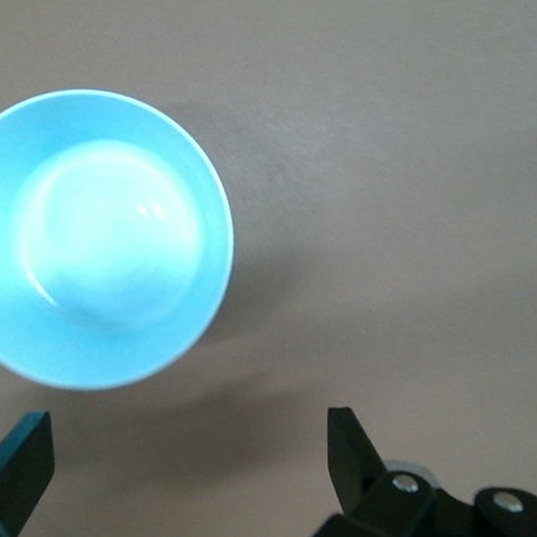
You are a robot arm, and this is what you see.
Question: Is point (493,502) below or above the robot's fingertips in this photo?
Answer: below

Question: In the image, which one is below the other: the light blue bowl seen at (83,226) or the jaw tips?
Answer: the jaw tips

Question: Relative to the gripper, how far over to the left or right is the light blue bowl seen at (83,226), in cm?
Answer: left 5.8 centimetres

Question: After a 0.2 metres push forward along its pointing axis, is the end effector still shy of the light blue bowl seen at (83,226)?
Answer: no

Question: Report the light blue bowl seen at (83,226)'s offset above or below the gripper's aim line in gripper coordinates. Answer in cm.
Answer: up 6.6 centimetres

